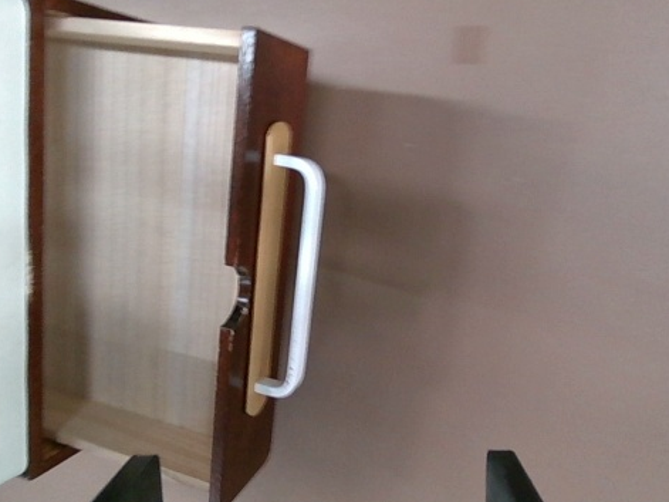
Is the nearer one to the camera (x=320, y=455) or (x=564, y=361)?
(x=564, y=361)

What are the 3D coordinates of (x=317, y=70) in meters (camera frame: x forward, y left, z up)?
(0.487, 0.014, 0.159)

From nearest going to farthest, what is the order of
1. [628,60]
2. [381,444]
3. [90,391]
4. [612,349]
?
[628,60]
[612,349]
[90,391]
[381,444]

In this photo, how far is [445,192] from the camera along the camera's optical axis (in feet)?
1.518

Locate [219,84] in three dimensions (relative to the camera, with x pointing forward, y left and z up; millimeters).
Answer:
(388, 80, 116)

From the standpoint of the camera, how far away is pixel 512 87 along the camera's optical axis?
16.77 inches

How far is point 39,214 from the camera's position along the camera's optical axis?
38.6cm

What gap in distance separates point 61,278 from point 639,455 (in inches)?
19.29

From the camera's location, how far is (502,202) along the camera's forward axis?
1.461 ft

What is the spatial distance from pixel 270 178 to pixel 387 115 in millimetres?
163

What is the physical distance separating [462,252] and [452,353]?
0.093 meters

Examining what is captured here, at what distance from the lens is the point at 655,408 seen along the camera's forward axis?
0.427 m

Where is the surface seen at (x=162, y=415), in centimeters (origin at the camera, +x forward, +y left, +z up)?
(46.5, 14.3, -13.8)

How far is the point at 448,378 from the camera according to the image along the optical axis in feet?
1.618

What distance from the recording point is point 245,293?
35.5 cm

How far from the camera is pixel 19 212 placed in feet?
1.221

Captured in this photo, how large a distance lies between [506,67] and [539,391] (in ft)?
0.885

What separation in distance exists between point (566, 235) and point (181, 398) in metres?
0.339

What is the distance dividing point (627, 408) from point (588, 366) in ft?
0.150

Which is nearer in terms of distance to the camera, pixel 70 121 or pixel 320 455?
pixel 70 121

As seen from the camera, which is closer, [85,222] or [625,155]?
[625,155]

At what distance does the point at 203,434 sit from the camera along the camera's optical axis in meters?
0.455

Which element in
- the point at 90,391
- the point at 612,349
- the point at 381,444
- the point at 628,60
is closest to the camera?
the point at 628,60
